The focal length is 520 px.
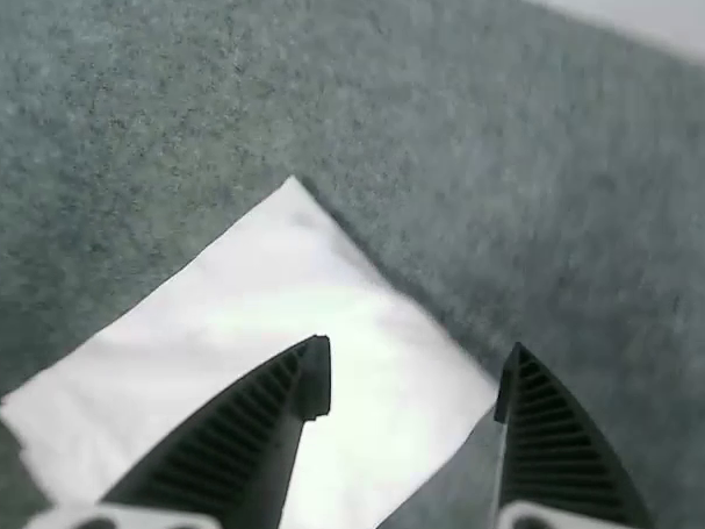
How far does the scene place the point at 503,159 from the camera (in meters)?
0.279

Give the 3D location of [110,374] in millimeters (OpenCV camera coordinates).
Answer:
(-116, 53, 255)

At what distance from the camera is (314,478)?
0.246 m

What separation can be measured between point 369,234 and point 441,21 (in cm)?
13.1

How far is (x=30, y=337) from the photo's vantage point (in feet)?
0.847

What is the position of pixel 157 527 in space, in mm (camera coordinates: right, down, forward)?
(-27, 36, 73)

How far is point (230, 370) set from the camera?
256mm

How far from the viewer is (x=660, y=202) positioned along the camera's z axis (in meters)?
0.274

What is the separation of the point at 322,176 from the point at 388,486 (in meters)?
0.157

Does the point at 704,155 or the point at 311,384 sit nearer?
the point at 311,384

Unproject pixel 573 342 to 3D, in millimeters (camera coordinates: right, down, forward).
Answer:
(110, 39, 259)

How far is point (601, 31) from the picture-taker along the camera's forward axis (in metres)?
0.295

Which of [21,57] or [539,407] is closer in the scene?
[539,407]

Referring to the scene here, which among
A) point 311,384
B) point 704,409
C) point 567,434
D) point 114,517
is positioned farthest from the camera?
point 704,409

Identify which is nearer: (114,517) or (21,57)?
(114,517)

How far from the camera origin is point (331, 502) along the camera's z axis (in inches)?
9.58

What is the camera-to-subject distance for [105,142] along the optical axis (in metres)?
0.279

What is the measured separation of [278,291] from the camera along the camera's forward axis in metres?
0.264

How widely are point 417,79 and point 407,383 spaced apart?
163 mm

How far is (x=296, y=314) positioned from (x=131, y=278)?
8.4cm

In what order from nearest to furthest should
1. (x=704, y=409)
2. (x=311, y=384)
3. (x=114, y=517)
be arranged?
(x=114, y=517) < (x=311, y=384) < (x=704, y=409)

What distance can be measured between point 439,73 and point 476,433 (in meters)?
0.190

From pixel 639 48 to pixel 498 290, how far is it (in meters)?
0.164
